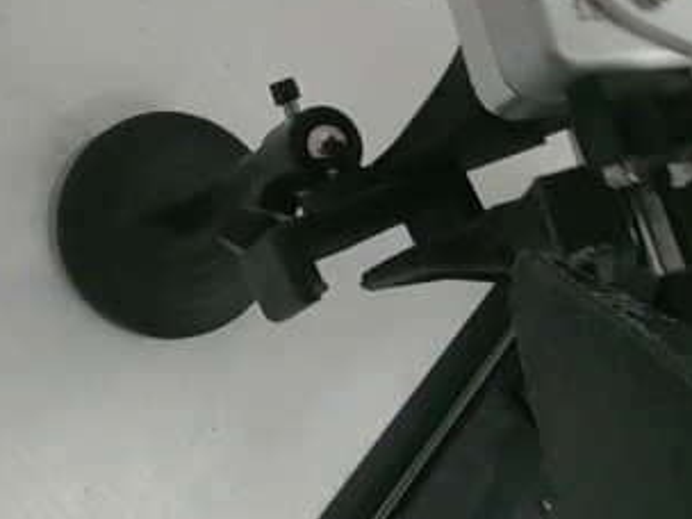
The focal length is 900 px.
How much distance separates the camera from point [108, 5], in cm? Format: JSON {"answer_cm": 45.0}
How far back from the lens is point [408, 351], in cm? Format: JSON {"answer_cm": 54.4}
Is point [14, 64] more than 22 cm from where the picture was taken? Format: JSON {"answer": true}
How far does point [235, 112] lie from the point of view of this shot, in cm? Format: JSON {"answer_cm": 49.1}
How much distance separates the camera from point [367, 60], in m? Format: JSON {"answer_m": 0.564}
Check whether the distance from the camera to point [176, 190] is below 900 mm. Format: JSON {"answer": true}
